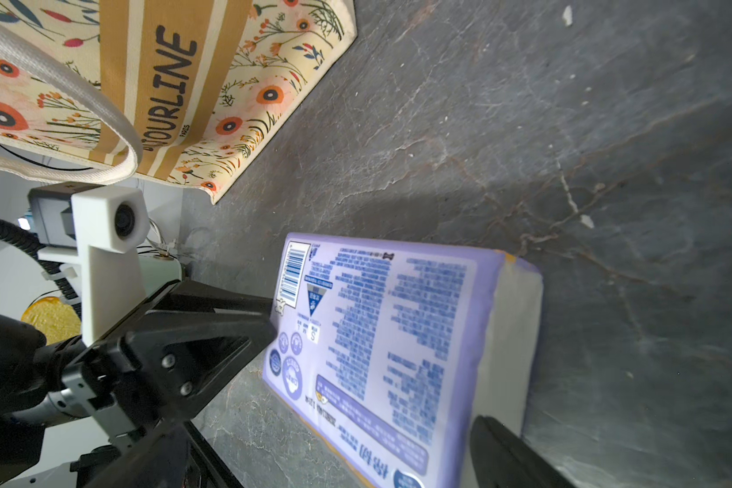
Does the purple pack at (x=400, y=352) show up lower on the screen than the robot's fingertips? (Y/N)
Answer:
N.
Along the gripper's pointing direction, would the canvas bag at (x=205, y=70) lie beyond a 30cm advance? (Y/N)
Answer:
N.
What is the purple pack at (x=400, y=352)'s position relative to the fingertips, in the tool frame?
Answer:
Right 2.7cm, up 0.8cm, forward 2.7cm.
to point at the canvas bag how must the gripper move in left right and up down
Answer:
Left 11.5cm, up 11.5cm.
